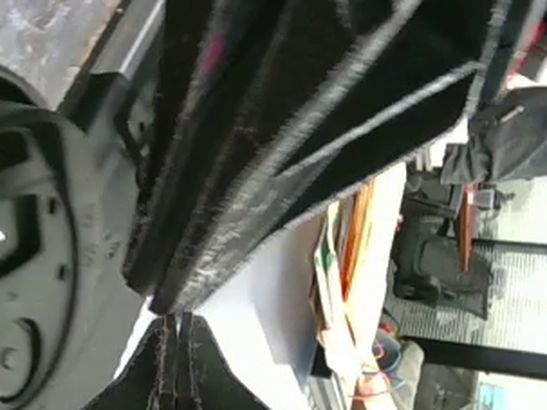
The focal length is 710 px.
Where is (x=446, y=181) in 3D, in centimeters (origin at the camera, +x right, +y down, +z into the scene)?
(39.6, -5.2, 170.7)

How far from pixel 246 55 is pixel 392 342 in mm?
1663

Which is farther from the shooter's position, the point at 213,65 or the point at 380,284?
the point at 380,284

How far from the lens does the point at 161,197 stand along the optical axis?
5.33 inches

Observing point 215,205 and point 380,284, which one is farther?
point 380,284

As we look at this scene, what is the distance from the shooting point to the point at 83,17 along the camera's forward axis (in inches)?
13.88

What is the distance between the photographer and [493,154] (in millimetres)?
1622

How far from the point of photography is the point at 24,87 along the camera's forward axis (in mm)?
161

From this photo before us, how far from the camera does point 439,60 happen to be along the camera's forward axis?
0.14 metres

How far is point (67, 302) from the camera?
167 mm

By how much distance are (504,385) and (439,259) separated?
0.84 m

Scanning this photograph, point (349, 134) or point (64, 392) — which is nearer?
point (349, 134)

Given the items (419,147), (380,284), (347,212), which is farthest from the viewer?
(380,284)

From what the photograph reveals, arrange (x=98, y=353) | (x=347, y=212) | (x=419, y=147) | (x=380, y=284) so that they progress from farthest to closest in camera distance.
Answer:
1. (x=380, y=284)
2. (x=347, y=212)
3. (x=98, y=353)
4. (x=419, y=147)

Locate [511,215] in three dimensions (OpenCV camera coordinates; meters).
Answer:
(1.302, 0.066, 4.094)

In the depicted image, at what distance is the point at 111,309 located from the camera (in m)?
0.39

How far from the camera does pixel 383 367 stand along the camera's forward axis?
5.400 feet

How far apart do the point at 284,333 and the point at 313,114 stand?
1.981ft

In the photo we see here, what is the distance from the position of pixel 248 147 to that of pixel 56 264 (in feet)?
0.21

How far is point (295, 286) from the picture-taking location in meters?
0.73

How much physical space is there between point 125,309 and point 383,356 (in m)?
1.37

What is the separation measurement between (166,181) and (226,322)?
0.44 meters

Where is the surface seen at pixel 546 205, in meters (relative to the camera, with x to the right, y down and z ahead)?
(1.472, 0.007, 4.066)
